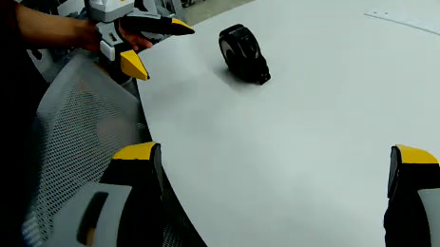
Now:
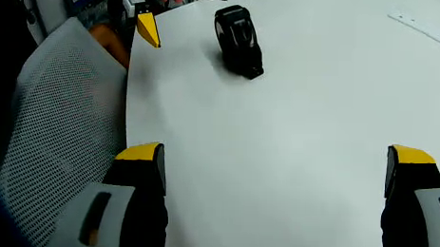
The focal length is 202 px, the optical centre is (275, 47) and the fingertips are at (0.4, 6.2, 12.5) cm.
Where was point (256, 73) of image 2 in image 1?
[264, 79]
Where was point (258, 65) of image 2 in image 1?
[265, 72]
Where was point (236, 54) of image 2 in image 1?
[245, 65]
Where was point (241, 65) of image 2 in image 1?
[251, 73]
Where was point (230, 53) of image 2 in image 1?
[240, 65]
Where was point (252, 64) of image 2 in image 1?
[260, 71]
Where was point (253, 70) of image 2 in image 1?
[261, 77]
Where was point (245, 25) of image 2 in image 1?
[250, 39]
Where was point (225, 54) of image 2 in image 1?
[233, 68]
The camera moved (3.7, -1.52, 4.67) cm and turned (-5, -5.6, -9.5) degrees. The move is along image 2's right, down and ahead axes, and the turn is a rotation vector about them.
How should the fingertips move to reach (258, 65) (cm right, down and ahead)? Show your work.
In image 1: (265, 72)
Lens distortion: small
Corrected for the turn = (265, 72) rotated by (5, 5.6, 9.5) degrees = (282, 54)
Parallax in x = 282 - 258 = 24 px
Pixels from centre = 282 - 275 = 7 px
Depth = (focal length * move right - pixels from centre * move ahead) / parallax = (202 * 3.7 - 7 * 4.67) / 24 = (747.4 - 32.69) / 24 = 714.71 / 24 = 29.8 cm
Right of the camera = (x - centre x) * depth / focal length = (258 - 275) * 29.8 / 202 = -2.5 cm
Down from the camera = (y - centre y) * depth / focal length = (65 - 47) * 29.8 / 202 = 2.7 cm
From the fingertips = (right, down, depth) - fingertips = (-2.5, 2.7, 29.8) - (0.4, 6.2, 12.5) = (-2.9, -3.5, 17.3) cm
Between the fingers? no
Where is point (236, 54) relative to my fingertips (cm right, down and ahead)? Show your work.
In image 1: (245, 65)
Lens distortion: small
Corrected for the turn = (245, 65) rotated by (5, 5.6, 9.5) degrees = (264, 44)
Parallax in x = 264 - 236 = 28 px
Pixels from centre = 264 - 275 = -11 px
Depth = (focal length * move right - pixels from centre * move ahead) / parallax = (202 * 3.7 - (-11) * 4.67) / 28 = (747.4 - (-51.37)) / 28 = 798.77 / 28 = 28.5 cm
Right of the camera: about -5.7 cm
Down from the camera: about 1.0 cm
From the fingertips = (right, down, depth) - fingertips = (-5.7, 1.0, 28.5) - (0.4, 6.2, 12.5) = (-6.1, -5.2, 16.0) cm
Between the fingers? no
